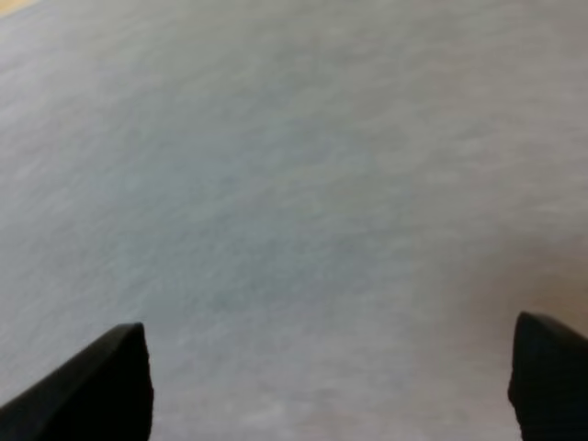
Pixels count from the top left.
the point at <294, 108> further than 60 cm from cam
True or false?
False.
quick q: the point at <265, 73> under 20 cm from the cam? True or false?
False.
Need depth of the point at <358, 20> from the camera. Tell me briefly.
45.6 cm.
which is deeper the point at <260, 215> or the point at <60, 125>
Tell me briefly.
The point at <60, 125> is the farther one.
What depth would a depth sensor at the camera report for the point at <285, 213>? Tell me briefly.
Roughly 42.0 cm from the viewpoint.
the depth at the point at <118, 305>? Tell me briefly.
About 44.2 cm.
